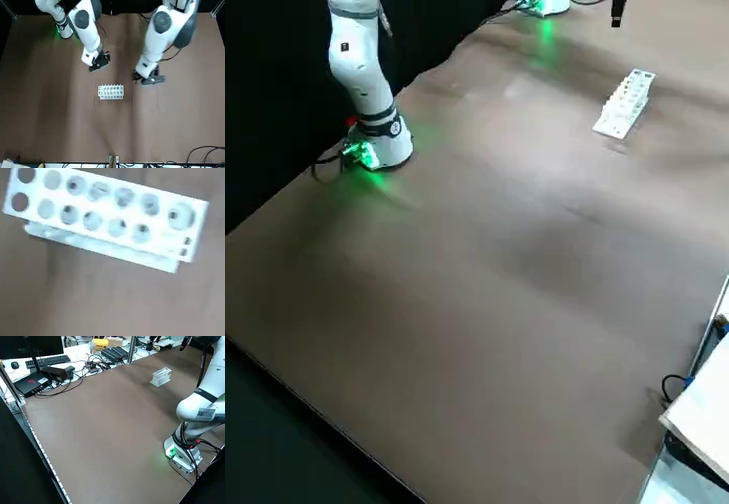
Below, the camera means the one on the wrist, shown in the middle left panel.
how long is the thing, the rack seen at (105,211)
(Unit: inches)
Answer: 8.9 in
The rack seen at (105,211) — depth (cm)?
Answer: 36.0 cm
